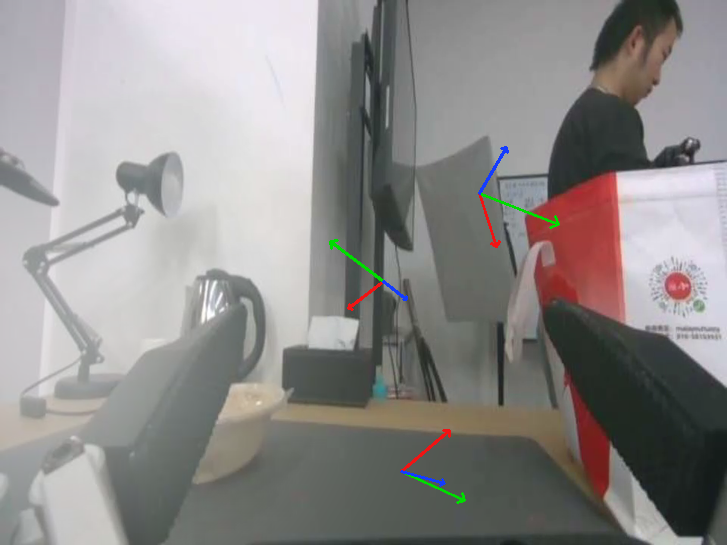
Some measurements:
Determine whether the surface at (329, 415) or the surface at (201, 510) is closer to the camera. The surface at (201, 510).
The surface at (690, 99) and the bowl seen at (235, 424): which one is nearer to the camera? The bowl seen at (235, 424).
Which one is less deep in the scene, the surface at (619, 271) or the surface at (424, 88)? The surface at (619, 271).
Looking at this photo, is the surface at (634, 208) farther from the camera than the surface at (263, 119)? No.
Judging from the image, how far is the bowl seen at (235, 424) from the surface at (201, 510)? Roughly 7.2 cm.
